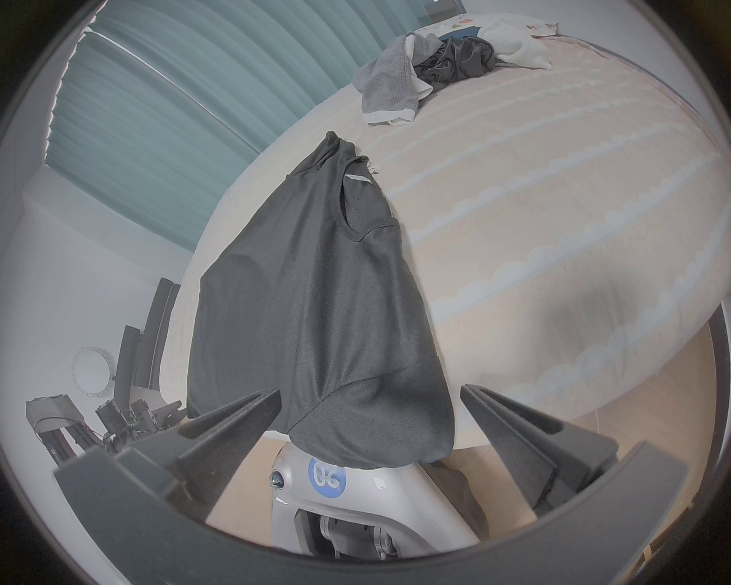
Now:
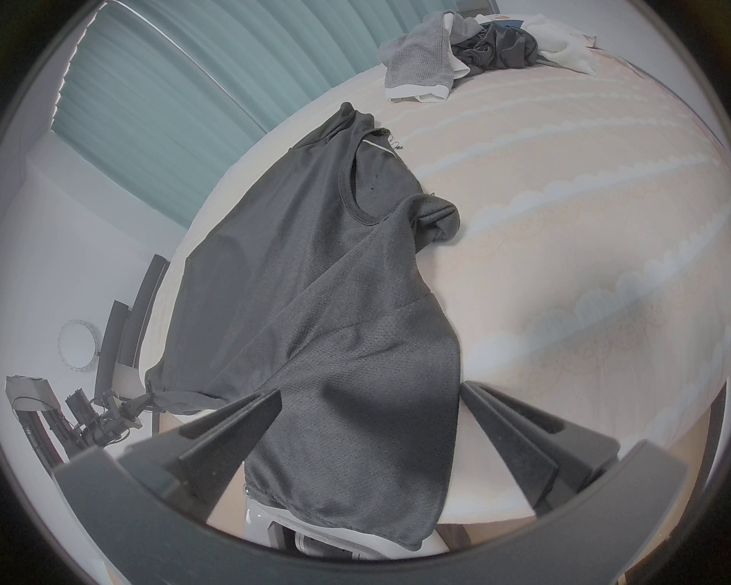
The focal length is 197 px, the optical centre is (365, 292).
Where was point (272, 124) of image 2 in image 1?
[263, 143]
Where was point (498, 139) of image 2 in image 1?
[449, 158]
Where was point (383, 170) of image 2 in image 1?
[362, 194]
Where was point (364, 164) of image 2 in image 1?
[349, 189]
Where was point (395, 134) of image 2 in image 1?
[372, 160]
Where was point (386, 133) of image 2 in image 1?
[365, 159]
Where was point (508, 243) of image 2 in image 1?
[448, 241]
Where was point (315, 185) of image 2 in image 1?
[313, 209]
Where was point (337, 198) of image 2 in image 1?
[332, 220]
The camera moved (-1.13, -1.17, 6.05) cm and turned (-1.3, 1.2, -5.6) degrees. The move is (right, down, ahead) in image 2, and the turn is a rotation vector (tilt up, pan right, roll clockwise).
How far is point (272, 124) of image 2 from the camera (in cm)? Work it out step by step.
Match in image 1: (263, 143)
Lens distortion: too large to triangulate
Depth by eye ≈ 110.7 cm
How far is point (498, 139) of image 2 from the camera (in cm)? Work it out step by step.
Match in image 1: (449, 158)
Lens distortion: too large to triangulate
Depth by eye ≈ 12.8 cm
